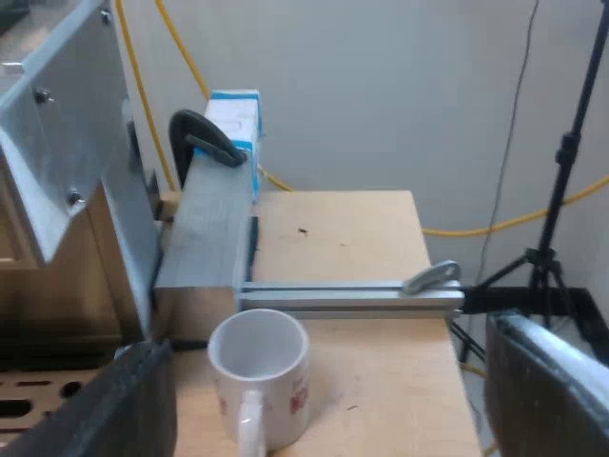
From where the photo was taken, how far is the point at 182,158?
0.787 metres

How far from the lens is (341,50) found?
1.253 metres

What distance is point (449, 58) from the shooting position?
126.1 centimetres

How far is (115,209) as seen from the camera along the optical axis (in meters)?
0.464

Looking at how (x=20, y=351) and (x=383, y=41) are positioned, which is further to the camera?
(x=383, y=41)

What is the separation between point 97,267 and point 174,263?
99mm

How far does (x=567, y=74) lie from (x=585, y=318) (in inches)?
26.41

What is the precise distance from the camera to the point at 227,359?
0.490 meters

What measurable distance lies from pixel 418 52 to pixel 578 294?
0.831 meters

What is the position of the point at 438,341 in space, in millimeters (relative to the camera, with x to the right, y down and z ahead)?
(127, 104, 592)

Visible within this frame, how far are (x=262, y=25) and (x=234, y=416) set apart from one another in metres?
0.956

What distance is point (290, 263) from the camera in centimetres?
69.3

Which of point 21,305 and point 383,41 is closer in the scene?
point 21,305

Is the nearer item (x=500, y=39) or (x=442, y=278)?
(x=442, y=278)

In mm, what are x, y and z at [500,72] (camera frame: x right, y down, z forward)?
(409, -363, 1278)

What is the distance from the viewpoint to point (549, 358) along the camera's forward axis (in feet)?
0.294

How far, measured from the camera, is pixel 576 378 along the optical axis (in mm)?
83
